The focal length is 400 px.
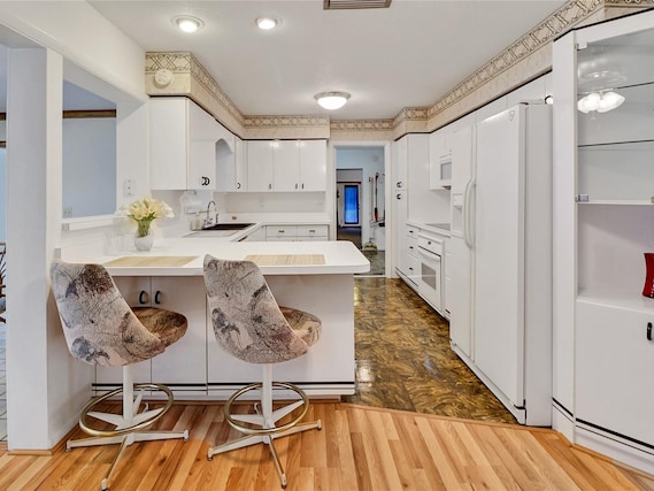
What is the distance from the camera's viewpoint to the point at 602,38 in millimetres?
1851

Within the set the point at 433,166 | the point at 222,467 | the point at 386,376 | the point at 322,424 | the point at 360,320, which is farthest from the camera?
the point at 433,166

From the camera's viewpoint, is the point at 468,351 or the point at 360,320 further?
the point at 360,320

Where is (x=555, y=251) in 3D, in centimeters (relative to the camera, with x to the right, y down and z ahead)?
(119, 3, 207)

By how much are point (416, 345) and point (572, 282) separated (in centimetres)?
156

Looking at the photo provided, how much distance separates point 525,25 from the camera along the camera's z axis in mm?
2779

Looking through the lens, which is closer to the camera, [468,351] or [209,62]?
[468,351]

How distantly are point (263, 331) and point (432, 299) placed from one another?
292cm

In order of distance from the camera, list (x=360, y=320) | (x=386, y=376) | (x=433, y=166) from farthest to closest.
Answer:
1. (x=433, y=166)
2. (x=360, y=320)
3. (x=386, y=376)

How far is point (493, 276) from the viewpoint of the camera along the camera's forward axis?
237 centimetres

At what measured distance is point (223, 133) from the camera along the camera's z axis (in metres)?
4.41

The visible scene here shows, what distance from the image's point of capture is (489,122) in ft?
7.97

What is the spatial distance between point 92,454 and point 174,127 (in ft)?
7.41

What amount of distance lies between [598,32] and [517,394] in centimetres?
183

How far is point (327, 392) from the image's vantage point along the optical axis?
2.31 metres

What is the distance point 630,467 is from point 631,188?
1.32 metres

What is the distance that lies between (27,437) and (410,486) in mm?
1810

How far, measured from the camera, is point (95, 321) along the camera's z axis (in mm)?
1637

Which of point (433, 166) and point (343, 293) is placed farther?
point (433, 166)

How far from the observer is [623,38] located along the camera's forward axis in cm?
188

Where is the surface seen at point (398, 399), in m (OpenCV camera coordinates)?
(0.43, 0.93, 2.39)

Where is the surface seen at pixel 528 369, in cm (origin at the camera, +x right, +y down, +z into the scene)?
(107, 66, 211)

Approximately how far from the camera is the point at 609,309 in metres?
1.83
